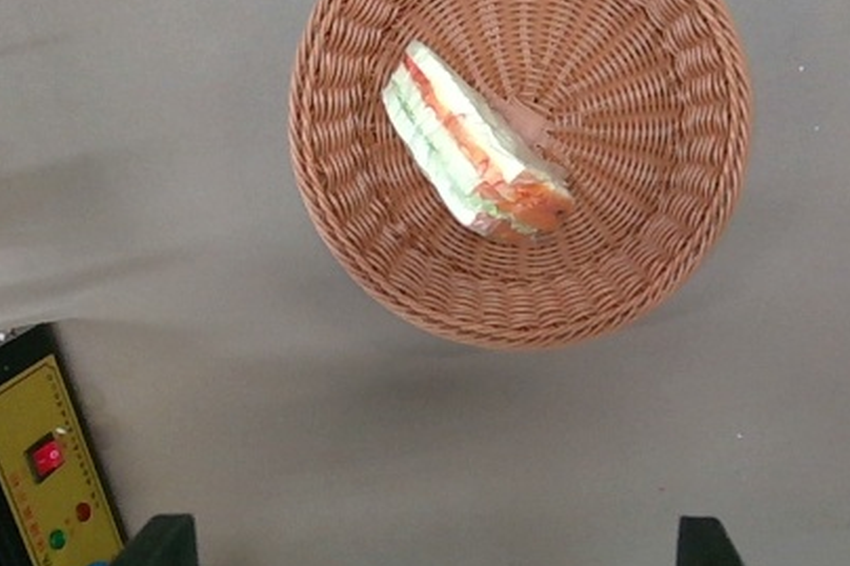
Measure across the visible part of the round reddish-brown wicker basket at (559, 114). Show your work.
True span ≈ 29.0 cm
Edge pixels: (291, 114), (750, 114)
Apparent span = 750 - 291 = 459 px
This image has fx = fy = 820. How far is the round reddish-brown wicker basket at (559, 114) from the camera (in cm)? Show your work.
Depth = focal length × true span / apparent span = 820 × 29.0 / 459 = 51.8 cm
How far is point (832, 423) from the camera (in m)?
0.623
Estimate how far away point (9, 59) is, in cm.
56.9
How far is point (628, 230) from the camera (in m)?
0.572
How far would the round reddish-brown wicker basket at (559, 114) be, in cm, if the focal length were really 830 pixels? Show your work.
Depth = focal length × true span / apparent span = 830 × 29.0 / 459 = 52.4 cm
